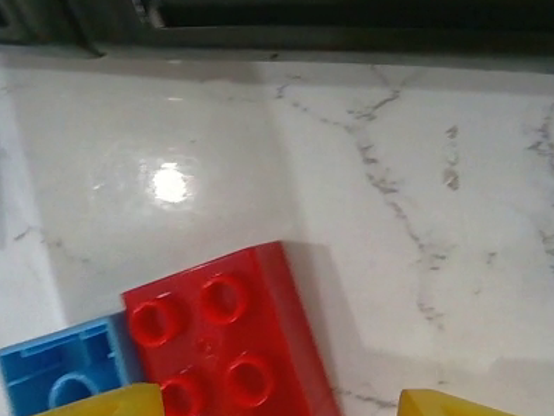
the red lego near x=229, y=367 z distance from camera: 105 mm.
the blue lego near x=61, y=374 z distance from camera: 124 mm.
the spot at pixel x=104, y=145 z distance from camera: 140 mm.
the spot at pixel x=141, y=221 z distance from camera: 137 mm.
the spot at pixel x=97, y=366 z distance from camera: 118 mm.
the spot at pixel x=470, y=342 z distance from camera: 114 mm.
